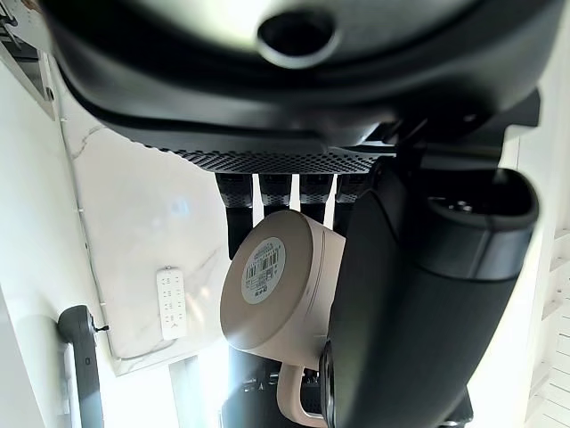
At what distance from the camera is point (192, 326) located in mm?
865

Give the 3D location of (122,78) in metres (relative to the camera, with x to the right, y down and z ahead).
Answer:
(-0.031, -0.026, 0.048)

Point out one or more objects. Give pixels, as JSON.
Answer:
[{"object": "small barcode label", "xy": [264, 260]}]

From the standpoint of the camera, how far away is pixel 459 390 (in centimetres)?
6.3

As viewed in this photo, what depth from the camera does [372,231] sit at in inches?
2.40

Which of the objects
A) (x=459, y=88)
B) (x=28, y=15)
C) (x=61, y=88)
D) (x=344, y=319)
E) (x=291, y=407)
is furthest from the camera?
(x=61, y=88)

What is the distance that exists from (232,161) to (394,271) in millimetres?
63

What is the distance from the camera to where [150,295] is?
2.557 ft

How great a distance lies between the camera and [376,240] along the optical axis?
0.06 metres

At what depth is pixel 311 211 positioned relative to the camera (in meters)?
0.16

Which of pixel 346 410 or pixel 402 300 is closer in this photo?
pixel 402 300

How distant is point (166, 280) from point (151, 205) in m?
0.22

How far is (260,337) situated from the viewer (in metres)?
0.10

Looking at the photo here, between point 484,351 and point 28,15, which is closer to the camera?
point 484,351

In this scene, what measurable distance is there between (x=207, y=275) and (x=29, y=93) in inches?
23.65

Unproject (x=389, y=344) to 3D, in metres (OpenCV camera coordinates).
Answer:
(0.021, 0.026, 0.061)

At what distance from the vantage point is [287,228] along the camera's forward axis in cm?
11.4

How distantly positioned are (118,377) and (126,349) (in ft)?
0.25
